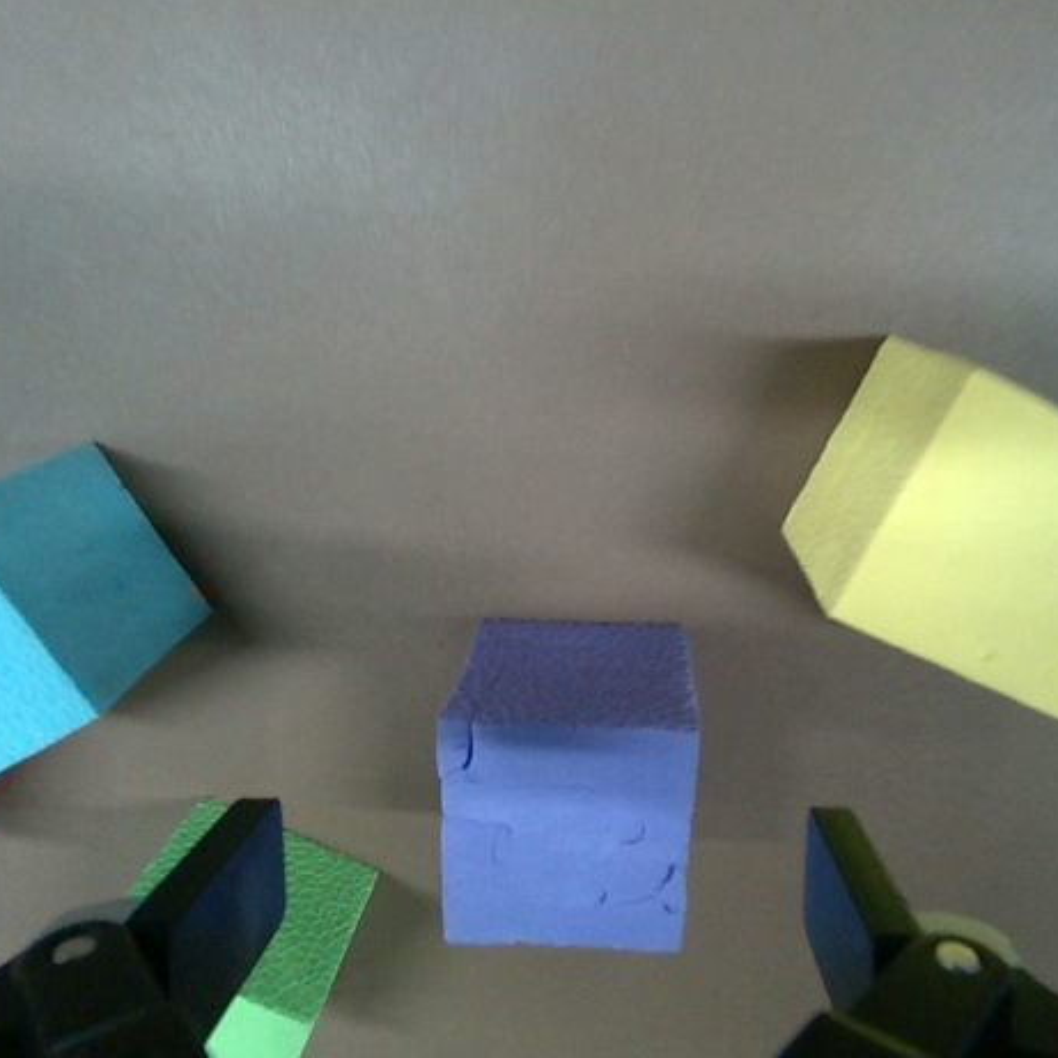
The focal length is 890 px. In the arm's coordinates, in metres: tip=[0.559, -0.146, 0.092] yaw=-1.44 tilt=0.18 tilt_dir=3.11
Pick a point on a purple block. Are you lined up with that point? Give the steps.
Purple block: pixel (565, 730)
Spot straight below the gripper: (560, 745)
Offset right in the image ~ 0.000 m
Offset up in the image ~ 0.003 m
Image right, in the arm's axes = (cos(yaw), sin(yaw)) = (cos(-1.44), sin(-1.44)) = (0.130, -0.991)
Image up, in the arm's axes = (-sin(yaw), cos(yaw)) = (0.991, 0.130)
Move = offset right * image right + offset up * image up = 0.000 * (0.130, -0.991) + 0.003 * (0.991, 0.130) = (0.003, 0.000) m
Target = tip + move = (0.559, -0.146) + (0.003, 0.000) = (0.562, -0.146) m
Distance to move = sqrt(0.003**2 + 0.000**2) = 0.003 m
Lined up (within 0.02 m)? 0.003 < 0.02, so yes
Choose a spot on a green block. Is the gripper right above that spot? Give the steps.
Green block: pixel (269, 1022)
Spot straight below the gripper: (560, 745)
Offset right in the image ~ -0.079 m
Offset up in the image ~ -0.082 m
Image right, in the arm's axes = (cos(yaw), sin(yaw)) = (cos(-1.44), sin(-1.44)) = (0.130, -0.991)
Image up, in the arm's axes = (-sin(yaw), cos(yaw)) = (0.991, 0.130)
Move = offset right * image right + offset up * image up = -0.079 * (0.130, -0.991) + (-0.082) * (0.991, 0.130) = (-0.092, 0.068) m
Target = tip + move = (0.559, -0.146) + (-0.092, 0.068) = (0.467, -0.078) m
Distance to move = sqrt((-0.092)**2 + 0.068**2) = 0.114 m
Lined up (within 0.02 m)? 0.114 >= 0.02, so no
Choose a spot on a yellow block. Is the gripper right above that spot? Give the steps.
Yellow block: pixel (969, 524)
Spot straight below the gripper: (560, 745)
Offset right in the image ~ 0.086 m
Offset up in the image ~ 0.051 m
Image right, in the arm's axes = (cos(yaw), sin(yaw)) = (cos(-1.44), sin(-1.44)) = (0.130, -0.991)
Image up, in the arm's axes = (-sin(yaw), cos(yaw)) = (0.991, 0.130)
Move = offset right * image right + offset up * image up = 0.086 * (0.130, -0.991) + 0.051 * (0.991, 0.130) = (0.062, -0.079) m
Target = tip + move = (0.559, -0.146) + (0.062, -0.079) = (0.621, -0.225) m
Distance to move = sqrt(0.062**2 + (-0.079)**2) = 0.100 m
Lined up (within 0.02 m)? 0.100 >= 0.02, so no
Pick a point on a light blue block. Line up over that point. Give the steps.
Light blue block: pixel (21, 597)
Spot straight below the gripper: (560, 745)
Offset right in the image ~ -0.120 m
Offset up in the image ~ 0.037 m
Image right, in the arm's axes = (cos(yaw), sin(yaw)) = (cos(-1.44), sin(-1.44)) = (0.130, -0.991)
Image up, in the arm's axes = (-sin(yaw), cos(yaw)) = (0.991, 0.130)
Move = offset right * image right + offset up * image up = -0.120 * (0.130, -0.991) + 0.037 * (0.991, 0.130) = (0.021, 0.124) m
Target = tip + move = (0.559, -0.146) + (0.021, 0.124) = (0.580, -0.022) m
Distance to move = sqrt(0.021**2 + 0.124**2) = 0.126 m
Already lined up (within 0.02 m)? 0.126 >= 0.02, so no
